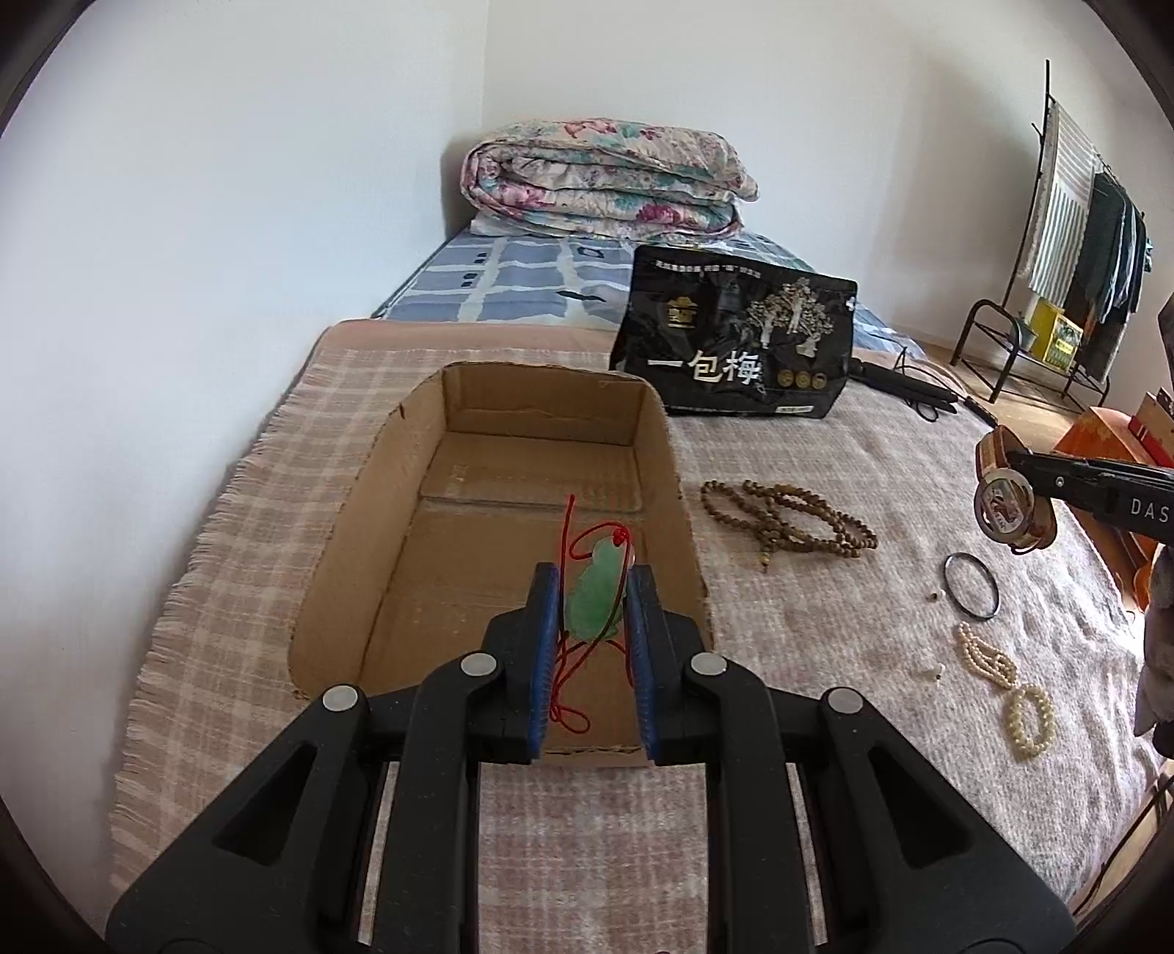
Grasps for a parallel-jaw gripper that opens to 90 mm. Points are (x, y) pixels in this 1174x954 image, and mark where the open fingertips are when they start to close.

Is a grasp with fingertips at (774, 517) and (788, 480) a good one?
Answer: Yes

